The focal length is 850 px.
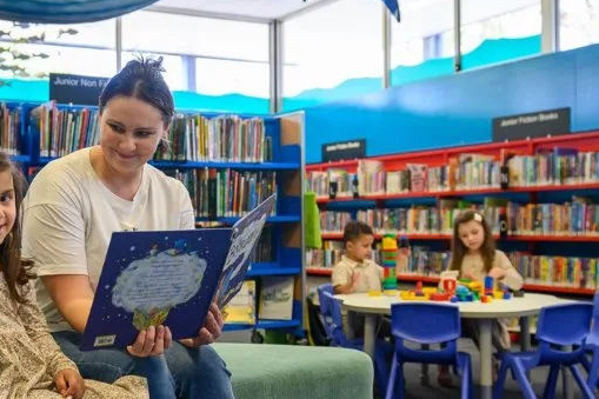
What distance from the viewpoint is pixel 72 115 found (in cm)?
505

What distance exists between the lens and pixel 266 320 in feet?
19.4

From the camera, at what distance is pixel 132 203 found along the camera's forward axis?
6.85ft

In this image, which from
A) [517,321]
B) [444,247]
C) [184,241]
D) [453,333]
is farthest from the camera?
[444,247]

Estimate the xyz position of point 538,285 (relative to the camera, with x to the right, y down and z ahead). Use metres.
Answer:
(1.91, 0.71, 7.16)

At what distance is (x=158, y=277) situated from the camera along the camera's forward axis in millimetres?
1648

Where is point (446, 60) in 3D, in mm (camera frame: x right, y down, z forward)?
(1425, -1360, 8813)

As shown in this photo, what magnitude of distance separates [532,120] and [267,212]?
578 cm

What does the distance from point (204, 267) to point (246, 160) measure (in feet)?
13.7

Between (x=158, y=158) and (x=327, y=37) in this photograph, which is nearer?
(x=158, y=158)

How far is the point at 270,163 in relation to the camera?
5972 millimetres

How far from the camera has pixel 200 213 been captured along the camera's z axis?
5648 mm

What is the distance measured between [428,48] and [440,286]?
5016 millimetres

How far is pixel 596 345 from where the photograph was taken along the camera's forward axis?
14.4 feet

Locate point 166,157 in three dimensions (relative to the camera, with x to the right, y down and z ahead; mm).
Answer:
(-872, -278, 5514)

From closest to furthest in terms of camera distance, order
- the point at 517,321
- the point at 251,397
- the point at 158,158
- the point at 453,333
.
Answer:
the point at 251,397
the point at 453,333
the point at 158,158
the point at 517,321

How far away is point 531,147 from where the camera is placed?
7345 mm

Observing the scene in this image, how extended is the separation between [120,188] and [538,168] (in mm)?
5503

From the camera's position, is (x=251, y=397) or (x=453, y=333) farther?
(x=453, y=333)

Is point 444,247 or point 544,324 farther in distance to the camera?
point 444,247

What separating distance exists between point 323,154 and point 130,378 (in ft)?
26.5

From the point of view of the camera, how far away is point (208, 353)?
195cm

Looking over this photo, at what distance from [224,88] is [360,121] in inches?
74.9
